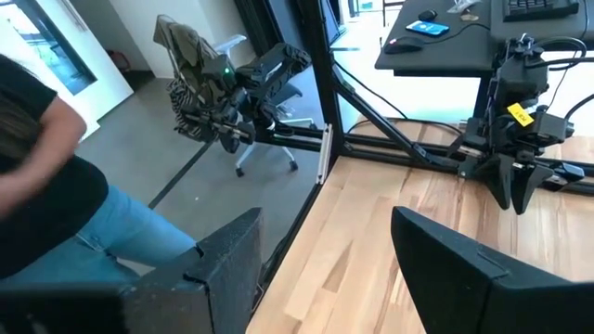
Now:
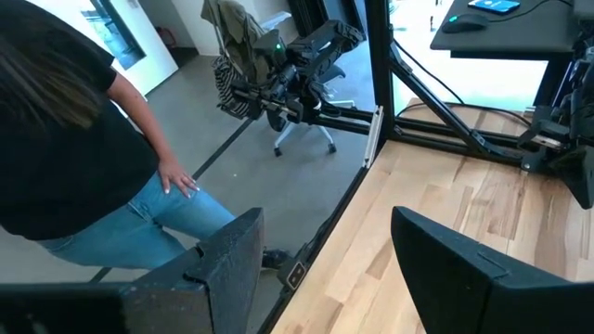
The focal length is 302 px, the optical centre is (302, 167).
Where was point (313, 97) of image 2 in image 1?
[266, 118]
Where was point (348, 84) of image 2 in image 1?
[306, 103]
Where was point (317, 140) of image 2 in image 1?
[278, 159]
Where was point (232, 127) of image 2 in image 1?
[192, 150]
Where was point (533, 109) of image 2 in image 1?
[465, 121]
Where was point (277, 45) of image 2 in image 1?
[226, 70]
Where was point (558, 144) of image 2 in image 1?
[479, 153]
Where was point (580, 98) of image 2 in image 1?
[493, 112]
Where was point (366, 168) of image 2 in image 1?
[319, 184]
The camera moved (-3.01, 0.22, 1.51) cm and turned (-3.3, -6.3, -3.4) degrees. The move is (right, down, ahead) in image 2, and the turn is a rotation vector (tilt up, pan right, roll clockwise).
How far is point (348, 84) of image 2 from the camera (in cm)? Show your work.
Match in image 1: (306, 103)
Lens distortion: small
Without the rotation = (306, 103) rotated by (3.3, 6.3, 3.4) degrees = (344, 85)
Parallax in x = 344 - 348 = -4 px, too small to triangulate
Depth ≈ 245.4 cm
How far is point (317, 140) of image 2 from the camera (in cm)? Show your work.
Match in image 1: (278, 159)
Lens distortion: small
Without the rotation = (278, 159) rotated by (3.3, 6.3, 3.4) degrees = (312, 141)
Parallax in x = 312 - 317 = -5 px, too small to triangulate
Depth ≈ 215.4 cm
